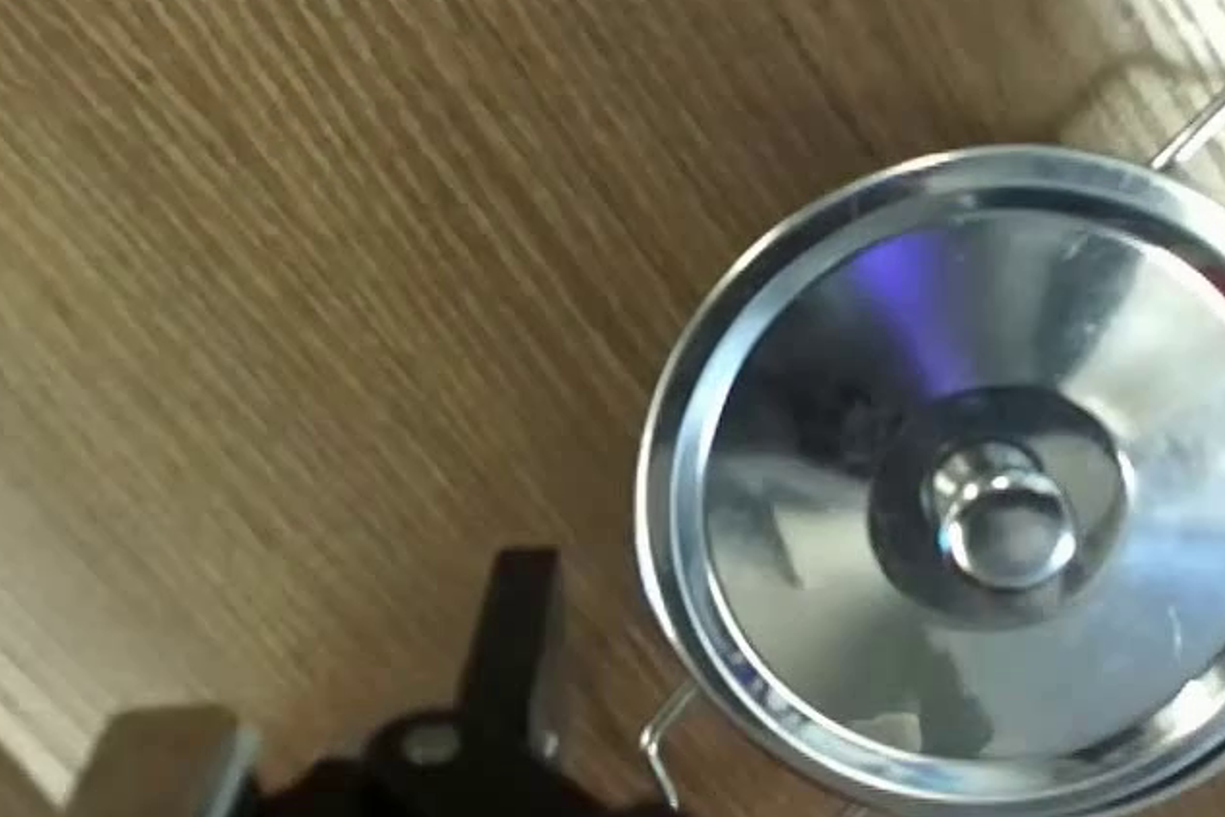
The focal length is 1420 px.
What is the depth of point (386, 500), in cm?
23.5
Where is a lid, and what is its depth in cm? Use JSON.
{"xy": [1003, 461], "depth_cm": 22.0}
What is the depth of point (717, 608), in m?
0.23
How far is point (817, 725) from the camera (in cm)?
23.1
